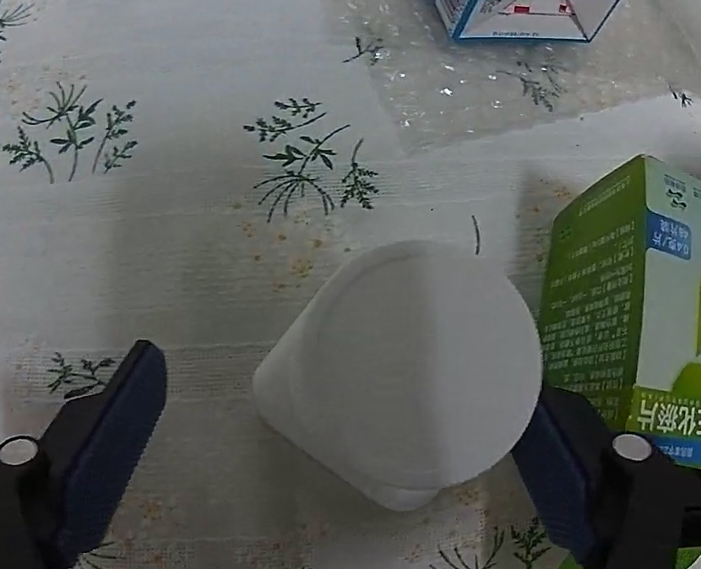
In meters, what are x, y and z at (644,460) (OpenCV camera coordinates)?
(0.050, 0.031, 0.074)

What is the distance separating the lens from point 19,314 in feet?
0.415

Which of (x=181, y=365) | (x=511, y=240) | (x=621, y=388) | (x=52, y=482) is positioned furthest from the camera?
(x=511, y=240)

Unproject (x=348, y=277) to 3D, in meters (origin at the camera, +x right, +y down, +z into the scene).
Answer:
(0.000, -0.001, 0.074)

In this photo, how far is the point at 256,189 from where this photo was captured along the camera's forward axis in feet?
0.483

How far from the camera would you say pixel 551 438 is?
8.6 cm

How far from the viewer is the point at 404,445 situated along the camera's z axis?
0.226 feet

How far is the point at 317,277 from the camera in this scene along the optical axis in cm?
14.3

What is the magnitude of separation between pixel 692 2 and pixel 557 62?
5.42 inches

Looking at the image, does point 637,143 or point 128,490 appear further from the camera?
point 637,143

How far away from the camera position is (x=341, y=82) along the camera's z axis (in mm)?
162

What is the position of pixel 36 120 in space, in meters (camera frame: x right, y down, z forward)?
(-0.103, -0.051, 0.142)

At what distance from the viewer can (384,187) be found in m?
0.154

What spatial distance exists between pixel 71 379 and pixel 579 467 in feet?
0.400

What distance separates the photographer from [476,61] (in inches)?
6.81

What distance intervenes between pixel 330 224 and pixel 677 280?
0.312ft

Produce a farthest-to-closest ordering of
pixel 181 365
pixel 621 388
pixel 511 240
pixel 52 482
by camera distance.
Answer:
pixel 511 240
pixel 181 365
pixel 621 388
pixel 52 482

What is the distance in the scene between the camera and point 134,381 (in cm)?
9.5

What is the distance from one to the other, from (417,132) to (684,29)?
17.8 centimetres

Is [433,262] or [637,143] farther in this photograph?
[637,143]

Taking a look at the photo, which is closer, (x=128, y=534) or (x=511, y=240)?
(x=128, y=534)

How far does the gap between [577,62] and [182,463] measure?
0.654 feet

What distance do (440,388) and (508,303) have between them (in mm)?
17
